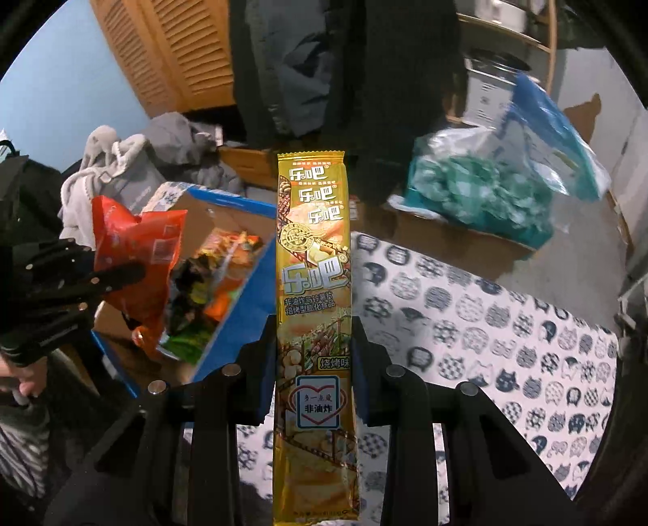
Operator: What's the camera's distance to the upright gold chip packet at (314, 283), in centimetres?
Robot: 10.7
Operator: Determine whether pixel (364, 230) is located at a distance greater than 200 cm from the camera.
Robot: no
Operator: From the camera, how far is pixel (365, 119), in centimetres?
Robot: 38.2
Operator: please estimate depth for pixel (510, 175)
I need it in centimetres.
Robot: 33.5
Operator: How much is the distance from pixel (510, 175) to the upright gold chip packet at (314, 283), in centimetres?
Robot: 46.0
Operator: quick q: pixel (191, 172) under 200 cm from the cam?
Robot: yes
